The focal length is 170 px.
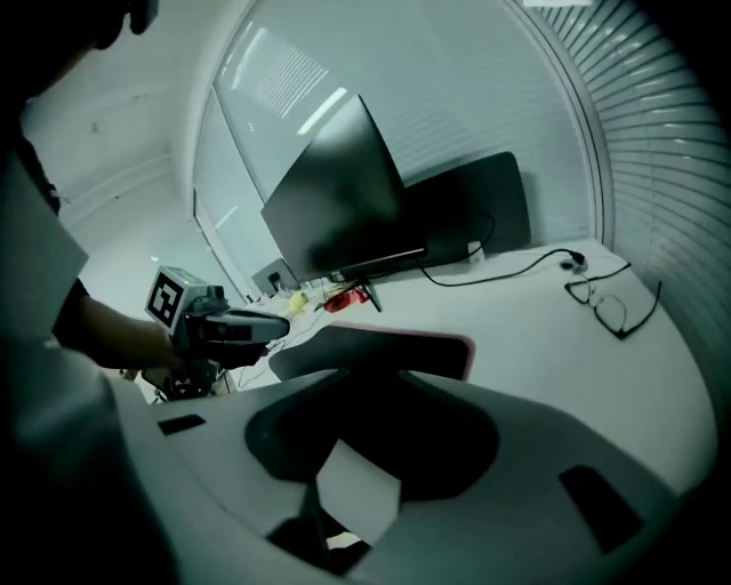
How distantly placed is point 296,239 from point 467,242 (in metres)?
0.555

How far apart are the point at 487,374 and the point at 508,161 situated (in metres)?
0.426

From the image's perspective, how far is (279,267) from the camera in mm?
1046

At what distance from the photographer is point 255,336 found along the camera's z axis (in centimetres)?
18.7

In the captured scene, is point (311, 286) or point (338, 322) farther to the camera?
point (311, 286)

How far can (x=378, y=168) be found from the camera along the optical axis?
0.298 meters

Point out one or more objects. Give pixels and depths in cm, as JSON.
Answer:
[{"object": "mat", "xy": [387, 349], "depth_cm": 30.4}]

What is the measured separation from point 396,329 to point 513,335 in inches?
8.32

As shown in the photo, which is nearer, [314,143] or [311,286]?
[314,143]

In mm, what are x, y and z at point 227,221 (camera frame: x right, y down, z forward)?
(-1257, -593, 1227)

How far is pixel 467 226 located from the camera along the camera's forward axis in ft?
1.304

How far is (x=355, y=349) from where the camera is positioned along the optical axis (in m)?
0.341

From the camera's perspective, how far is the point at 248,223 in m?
1.041

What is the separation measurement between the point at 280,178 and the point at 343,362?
2.759 feet

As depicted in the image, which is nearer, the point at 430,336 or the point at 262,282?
the point at 430,336

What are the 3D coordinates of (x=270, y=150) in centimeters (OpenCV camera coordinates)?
(-45.9, -64.0, 61.0)

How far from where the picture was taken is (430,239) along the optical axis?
47.2cm

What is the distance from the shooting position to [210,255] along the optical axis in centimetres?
214.5
